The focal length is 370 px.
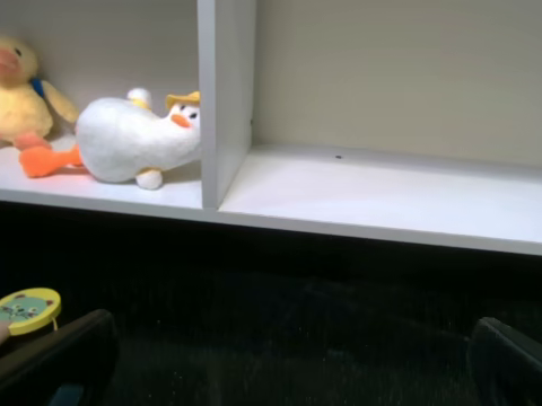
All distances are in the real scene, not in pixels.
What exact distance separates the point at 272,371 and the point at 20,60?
0.394 meters

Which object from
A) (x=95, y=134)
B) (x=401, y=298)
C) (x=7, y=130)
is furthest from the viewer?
(x=7, y=130)

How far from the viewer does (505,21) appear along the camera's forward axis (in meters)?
0.378

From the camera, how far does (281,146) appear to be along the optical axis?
0.465 m

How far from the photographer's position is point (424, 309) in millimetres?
342

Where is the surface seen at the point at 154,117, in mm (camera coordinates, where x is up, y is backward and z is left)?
(75, -331, 102)

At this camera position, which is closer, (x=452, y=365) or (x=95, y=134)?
(x=452, y=365)

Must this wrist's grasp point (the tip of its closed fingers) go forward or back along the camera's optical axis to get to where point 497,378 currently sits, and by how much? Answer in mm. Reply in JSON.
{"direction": "back", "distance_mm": 19}

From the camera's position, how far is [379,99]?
429 millimetres

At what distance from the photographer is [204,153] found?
289 millimetres

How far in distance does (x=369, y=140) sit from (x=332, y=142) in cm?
4.6

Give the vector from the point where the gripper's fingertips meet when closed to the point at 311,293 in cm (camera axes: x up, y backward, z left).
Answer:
(-5.7, -26.0, -3.3)

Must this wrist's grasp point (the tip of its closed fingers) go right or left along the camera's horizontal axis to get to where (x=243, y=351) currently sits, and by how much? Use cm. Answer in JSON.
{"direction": "left", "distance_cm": 2.8}

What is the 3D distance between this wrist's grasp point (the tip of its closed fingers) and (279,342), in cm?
22.3

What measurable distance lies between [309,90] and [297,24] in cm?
7.2

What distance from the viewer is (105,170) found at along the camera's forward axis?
33.6cm

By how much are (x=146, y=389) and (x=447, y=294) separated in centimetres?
28.5

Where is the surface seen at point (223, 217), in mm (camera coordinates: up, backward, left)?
(-12, -315, 40)

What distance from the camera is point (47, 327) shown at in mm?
311

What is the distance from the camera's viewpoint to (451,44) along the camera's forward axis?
394 millimetres

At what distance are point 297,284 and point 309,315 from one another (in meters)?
0.043

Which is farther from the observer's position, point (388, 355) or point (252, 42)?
point (252, 42)

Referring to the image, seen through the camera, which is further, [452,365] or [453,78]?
[453,78]

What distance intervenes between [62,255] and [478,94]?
1.627 ft

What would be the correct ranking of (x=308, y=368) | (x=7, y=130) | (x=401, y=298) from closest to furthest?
(x=308, y=368), (x=401, y=298), (x=7, y=130)

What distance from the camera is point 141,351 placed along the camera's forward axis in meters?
0.296

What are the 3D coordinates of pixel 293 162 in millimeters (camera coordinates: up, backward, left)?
(45, -418, -26)
